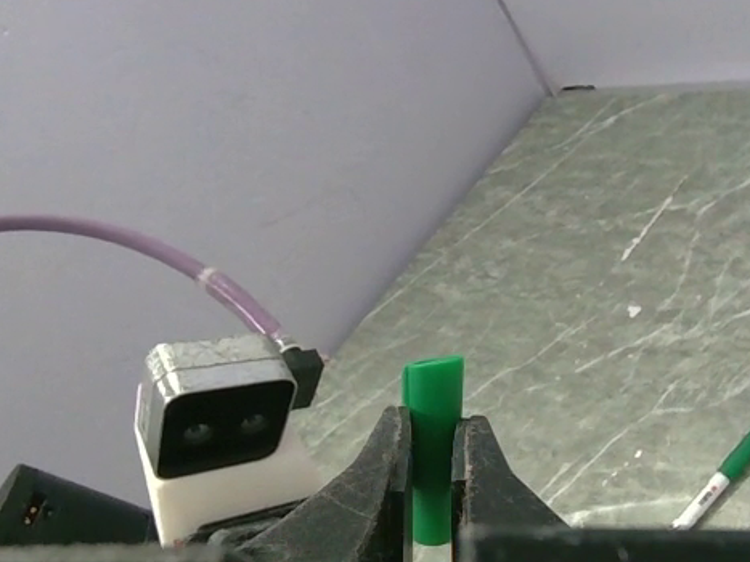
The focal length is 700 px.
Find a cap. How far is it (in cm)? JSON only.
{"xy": [432, 387], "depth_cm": 14.3}
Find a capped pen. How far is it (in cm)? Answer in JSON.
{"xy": [726, 469], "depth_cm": 43.2}
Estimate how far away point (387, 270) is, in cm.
82.2
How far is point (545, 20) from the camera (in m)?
0.81
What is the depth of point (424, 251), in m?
0.81
